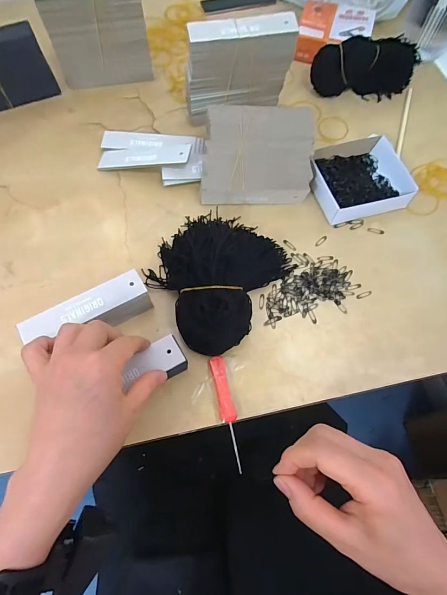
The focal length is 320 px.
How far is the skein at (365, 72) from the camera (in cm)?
47.0
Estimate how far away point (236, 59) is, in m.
0.403
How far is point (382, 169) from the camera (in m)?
0.397
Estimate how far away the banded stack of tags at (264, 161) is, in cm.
39.6
